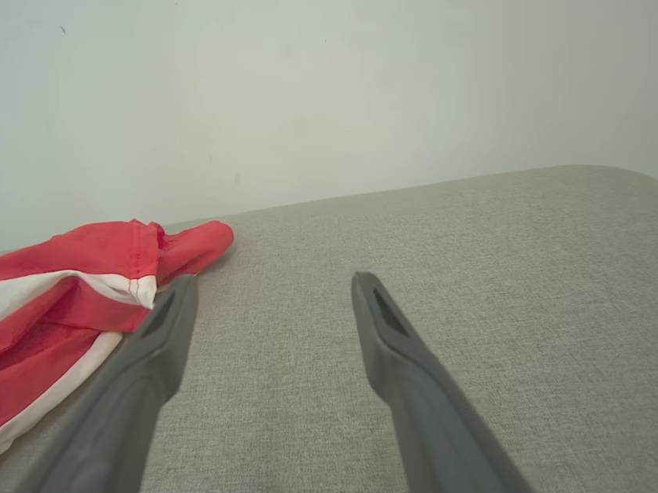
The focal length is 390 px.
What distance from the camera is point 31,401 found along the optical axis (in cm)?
19.6

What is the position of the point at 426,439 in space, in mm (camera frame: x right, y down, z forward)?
(17, 34, 67)

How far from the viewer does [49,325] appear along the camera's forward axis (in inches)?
9.22

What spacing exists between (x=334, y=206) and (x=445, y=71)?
289 mm

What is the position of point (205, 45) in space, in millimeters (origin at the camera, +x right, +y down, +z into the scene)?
(-173, -284, 547)

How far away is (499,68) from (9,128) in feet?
2.462

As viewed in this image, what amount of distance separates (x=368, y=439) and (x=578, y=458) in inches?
3.61

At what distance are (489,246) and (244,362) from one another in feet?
0.694

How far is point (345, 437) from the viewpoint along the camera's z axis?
187 mm

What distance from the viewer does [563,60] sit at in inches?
22.94

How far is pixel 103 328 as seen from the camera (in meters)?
0.243

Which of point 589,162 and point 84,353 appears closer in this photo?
point 84,353

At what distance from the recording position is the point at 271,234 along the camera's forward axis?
38.4 centimetres

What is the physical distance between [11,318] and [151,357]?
0.688 feet

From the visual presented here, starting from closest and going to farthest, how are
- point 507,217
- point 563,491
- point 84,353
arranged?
1. point 563,491
2. point 84,353
3. point 507,217

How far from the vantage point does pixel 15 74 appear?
54.1cm

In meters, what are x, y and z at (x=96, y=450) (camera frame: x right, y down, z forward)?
(-0.037, 0.033, 0.056)

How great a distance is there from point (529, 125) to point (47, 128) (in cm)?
74.6

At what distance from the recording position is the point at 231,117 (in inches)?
23.27

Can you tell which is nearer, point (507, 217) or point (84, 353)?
point (84, 353)

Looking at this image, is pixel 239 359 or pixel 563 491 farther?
pixel 239 359

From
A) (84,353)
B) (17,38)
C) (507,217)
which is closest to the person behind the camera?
(84,353)

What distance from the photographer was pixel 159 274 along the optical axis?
26.8 cm
